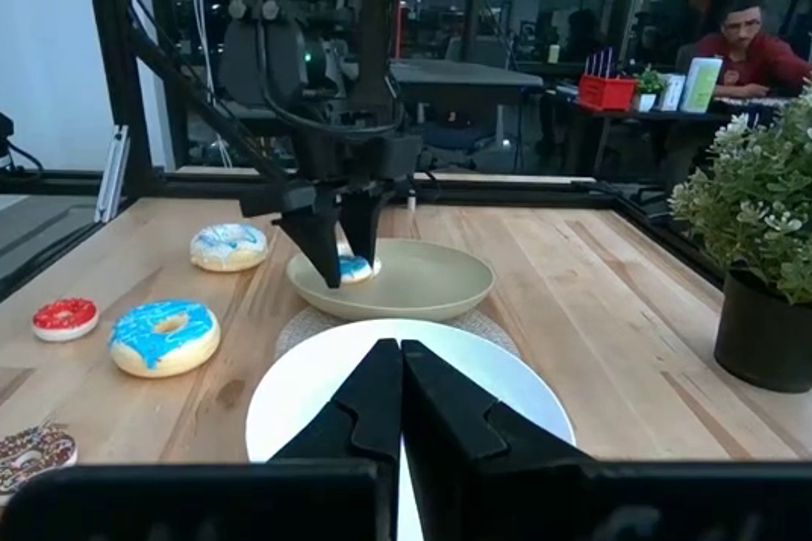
The side of the image the white donut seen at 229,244 must move toward to reach the potted plant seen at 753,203 is the right.
direction to move the white plate seen at 303,379 to reach the potted plant, left or right: right
Moving the potted plant over to the beige plate seen at 430,285 requires a horizontal shift in the frame to the left.
toward the beige plate seen at 430,285, the camera-relative depth direction for the white plate seen at 303,379: farther
